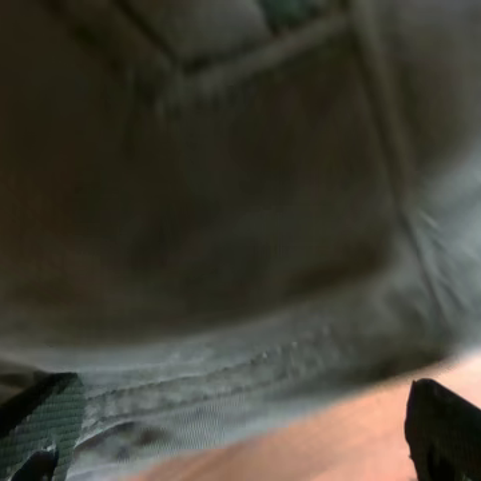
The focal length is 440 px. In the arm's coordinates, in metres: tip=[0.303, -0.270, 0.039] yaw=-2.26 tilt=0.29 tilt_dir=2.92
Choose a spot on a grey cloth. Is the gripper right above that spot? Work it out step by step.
Grey cloth: pixel (226, 205)
Going straight down, the gripper lands at: (225, 263)
Error right in the picture ≈ 0.000 m
Error up in the picture ≈ 0.020 m
Picture right, in the arm's axes = (cos(yaw), sin(yaw)) = (cos(-2.26), sin(-2.26)) = (-0.636, -0.772)
Picture up, in the arm's axes = (-sin(yaw), cos(yaw)) = (0.772, -0.636)
Move = error right · picture right + error up · picture up = 0.000 · (-0.636, -0.772) + 0.020 · (0.772, -0.636) = (0.015, -0.013) m
New position = tip + move = (0.303, -0.270) + (0.015, -0.013) = (0.318, -0.283) m
Length of the move = √(0.015² + (-0.013)²) = 0.01985 m
Lined up (within 0.02 m)? 0.01985 < 0.02, so yes
